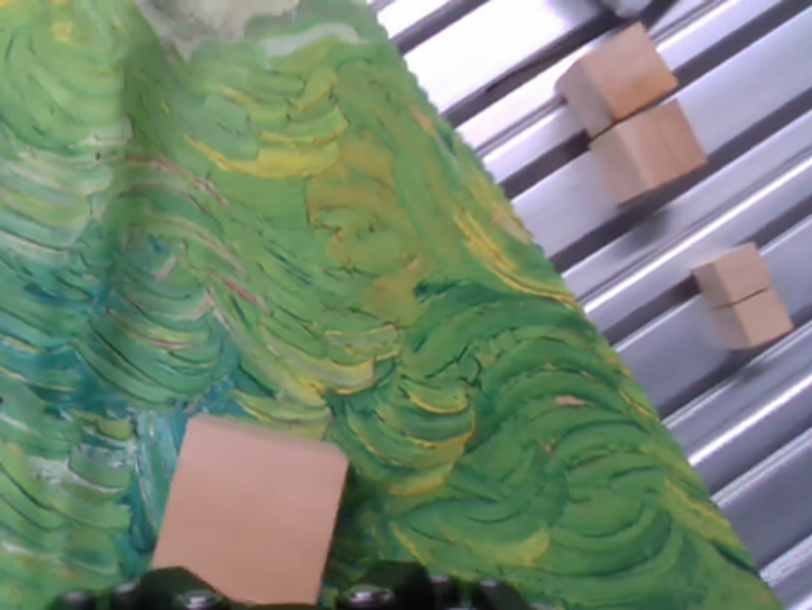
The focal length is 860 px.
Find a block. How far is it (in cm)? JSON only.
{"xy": [256, 490], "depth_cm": 31.3}
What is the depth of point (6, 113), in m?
0.38
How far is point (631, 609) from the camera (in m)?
0.37
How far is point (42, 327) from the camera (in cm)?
37.0
